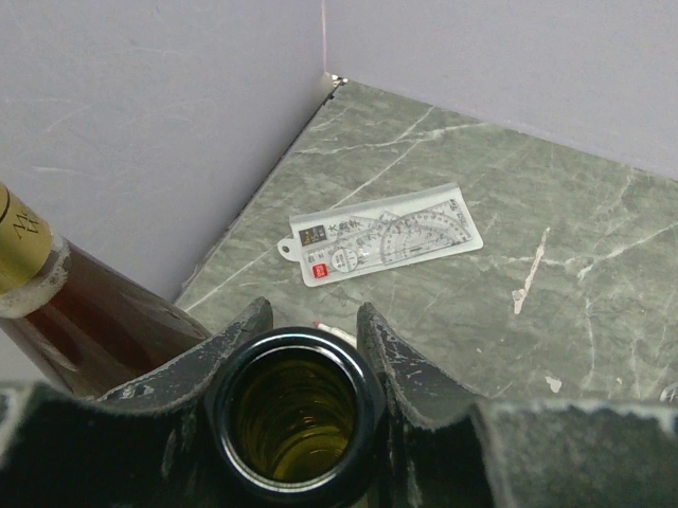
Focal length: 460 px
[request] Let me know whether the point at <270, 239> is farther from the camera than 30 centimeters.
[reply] yes
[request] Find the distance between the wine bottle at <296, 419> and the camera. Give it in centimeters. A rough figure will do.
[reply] 11 centimeters
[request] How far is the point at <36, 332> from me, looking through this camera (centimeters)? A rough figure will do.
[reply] 14 centimeters
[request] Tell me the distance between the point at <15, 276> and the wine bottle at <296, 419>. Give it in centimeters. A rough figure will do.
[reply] 9 centimeters
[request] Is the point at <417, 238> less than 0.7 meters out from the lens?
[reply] yes
